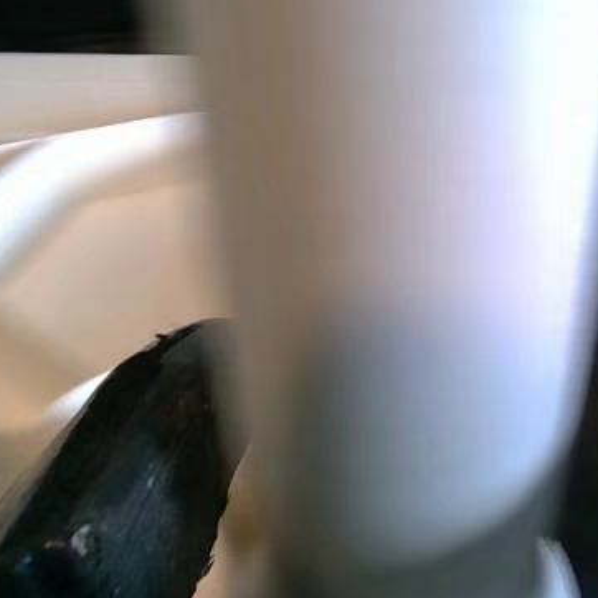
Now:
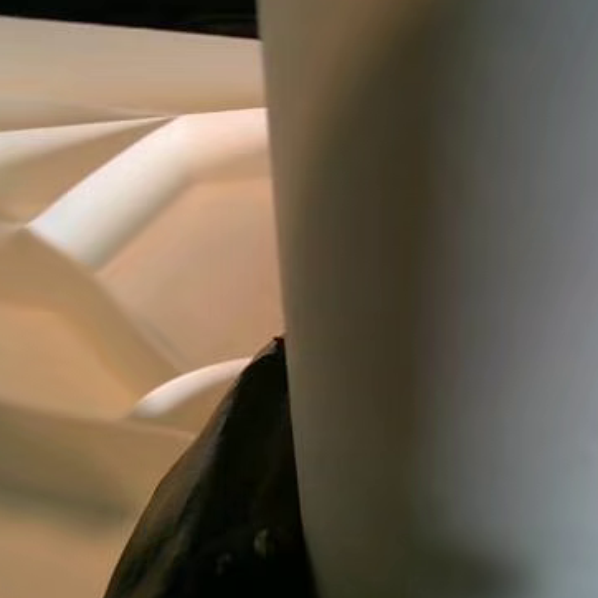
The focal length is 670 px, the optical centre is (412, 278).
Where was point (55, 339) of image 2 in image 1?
out of view
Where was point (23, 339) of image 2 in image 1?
out of view
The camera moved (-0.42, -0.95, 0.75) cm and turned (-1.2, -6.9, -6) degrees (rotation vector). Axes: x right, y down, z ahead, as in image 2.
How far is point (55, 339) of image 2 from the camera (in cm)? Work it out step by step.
In image 1: out of view, so can't triangulate
Depth by eye ≈ 18.7 cm
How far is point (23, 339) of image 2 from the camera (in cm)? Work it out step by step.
In image 1: out of view, so can't triangulate
Depth by eye ≈ 18.7 cm
